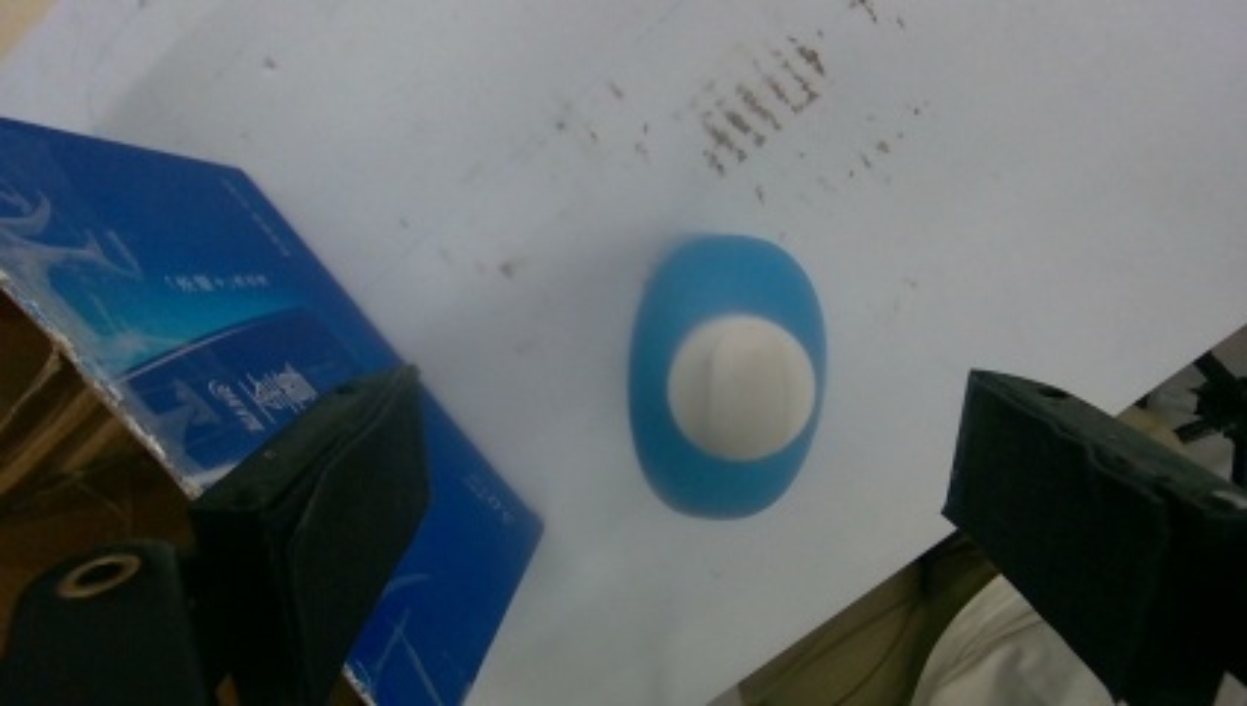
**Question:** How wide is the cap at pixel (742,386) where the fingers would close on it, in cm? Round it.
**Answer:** It measures about 3 cm.

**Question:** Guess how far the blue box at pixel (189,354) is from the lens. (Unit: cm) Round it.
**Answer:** Roughly 21 cm from the viewpoint.

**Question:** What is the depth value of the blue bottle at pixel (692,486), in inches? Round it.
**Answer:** Approximately 7 in.

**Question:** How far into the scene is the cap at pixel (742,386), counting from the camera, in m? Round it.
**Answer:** It's 0.14 m away.

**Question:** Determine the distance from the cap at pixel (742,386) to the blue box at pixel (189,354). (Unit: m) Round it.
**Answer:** Straight line: 0.18 m.

